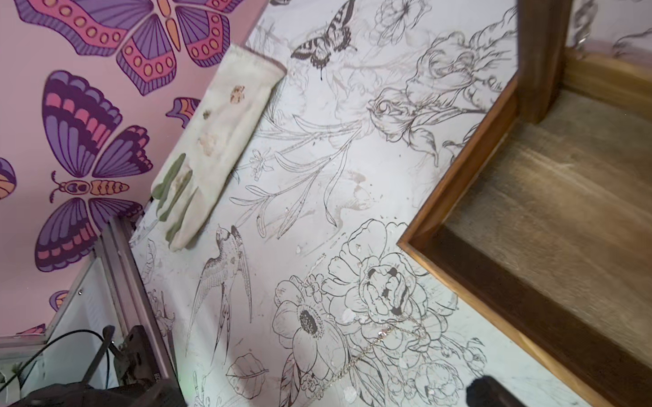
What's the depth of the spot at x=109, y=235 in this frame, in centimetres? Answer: 52.4 cm
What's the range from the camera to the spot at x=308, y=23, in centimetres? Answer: 37.3 cm
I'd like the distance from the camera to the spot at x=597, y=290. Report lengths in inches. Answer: 6.9 in
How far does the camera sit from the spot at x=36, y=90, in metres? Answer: 0.388 m
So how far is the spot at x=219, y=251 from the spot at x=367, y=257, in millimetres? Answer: 196 mm
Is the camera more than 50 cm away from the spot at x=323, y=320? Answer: No
